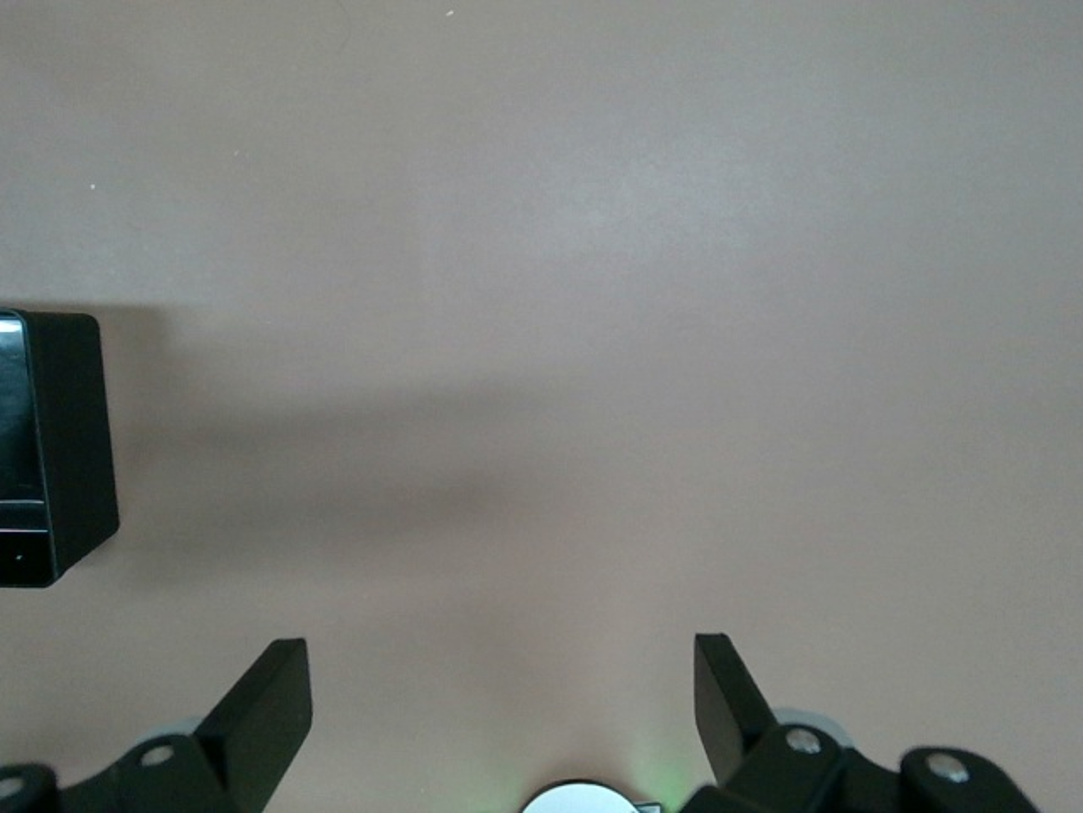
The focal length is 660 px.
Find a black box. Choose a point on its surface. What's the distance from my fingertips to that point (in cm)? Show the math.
Where the fingertips would meet: pixel (502, 647), depth ≈ 16.4 cm
Black box: pixel (58, 486), depth ≈ 55.8 cm
Ahead = object depth − fingertip depth = 55.8 − 16.4 = 39.4 cm
Right of the fingertips ≈ -40.9 cm
Down from the fingertips ≈ 0.7 cm
Straight-line distance = √(ahead² + right² + down²) = √(39.4² + (-40.9)² + 0.7²) = 56.8 cm
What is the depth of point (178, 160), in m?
0.59
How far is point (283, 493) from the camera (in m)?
0.66
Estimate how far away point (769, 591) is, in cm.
67.1
